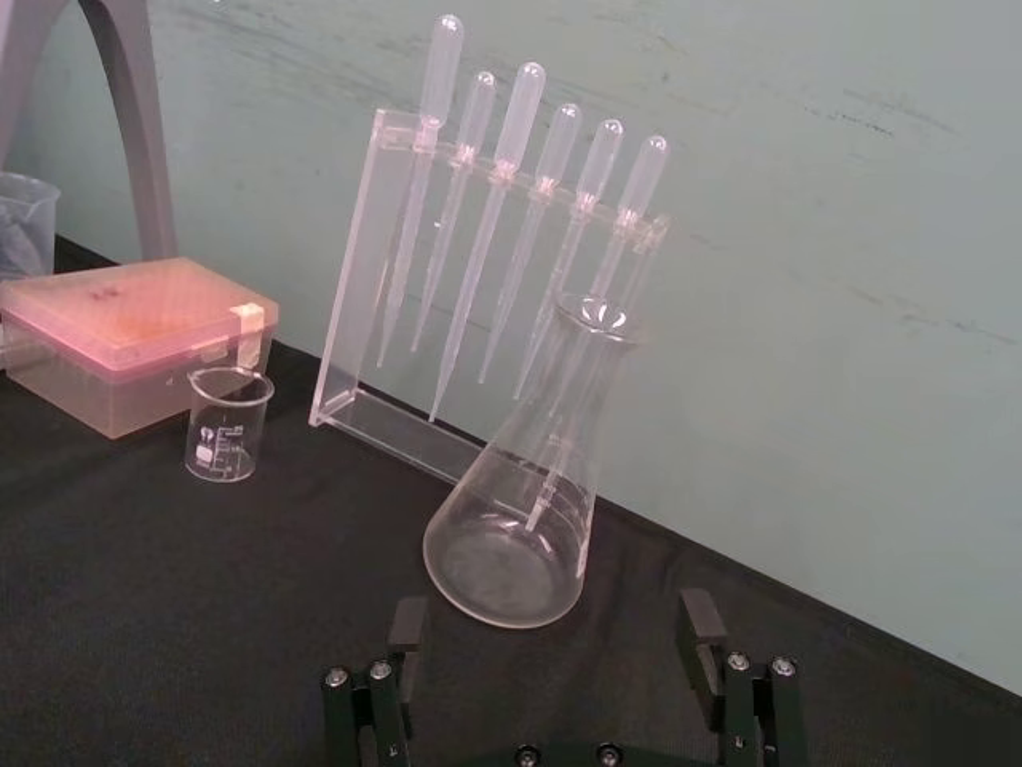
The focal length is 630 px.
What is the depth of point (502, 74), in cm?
60.4
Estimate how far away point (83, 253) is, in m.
0.494
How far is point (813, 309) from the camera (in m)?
0.585
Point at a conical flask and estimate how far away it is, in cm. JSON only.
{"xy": [505, 544], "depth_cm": 33.4}
